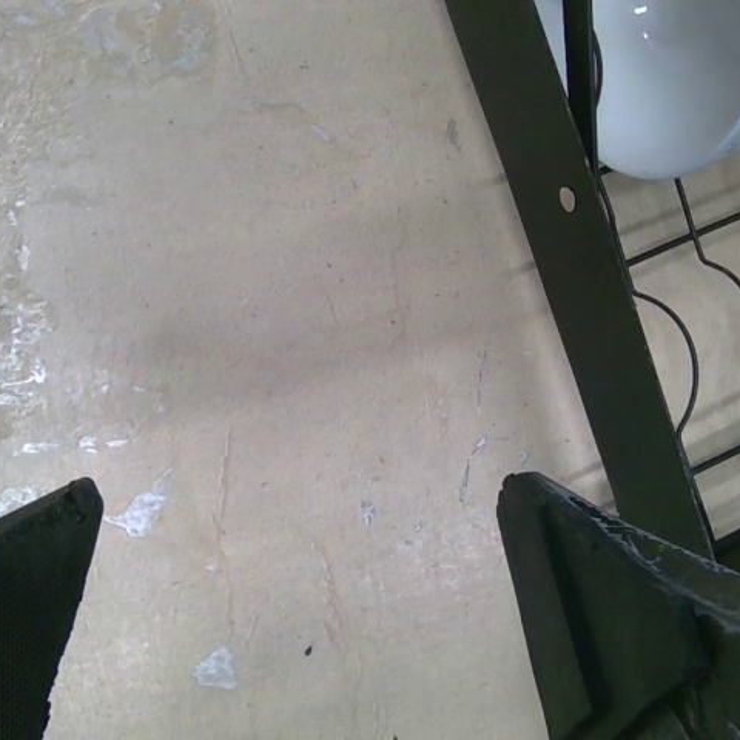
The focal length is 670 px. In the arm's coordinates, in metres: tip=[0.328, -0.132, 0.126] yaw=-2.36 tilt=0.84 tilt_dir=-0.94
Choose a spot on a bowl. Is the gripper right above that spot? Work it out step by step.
Bowl: at (714, 62)
Spot straight below the gripper: (274, 438)
Offset right in the picture ≈ 0.127 m
Offset up in the picture ≈ 0.122 m
Picture right, in the arm's axes = (cos(yaw), sin(yaw)) = (cos(-2.36), sin(-2.36)) = (-0.710, -0.704)
Picture up, in the arm's axes = (-sin(yaw), cos(yaw)) = (0.704, -0.710)
Move = offset right × picture right + offset up × picture up = 0.127 × (-0.710, -0.704) + 0.122 × (0.704, -0.710) = (-0.004, -0.176) m
New position = tip + move = (0.328, -0.132) + (-0.004, -0.176) = (0.324, -0.308) m
Distance to move = √((-0.004)² + (-0.176)²) = 0.176 m
Lined up (within 0.02 m)? 0.176 ≥ 0.02, so no
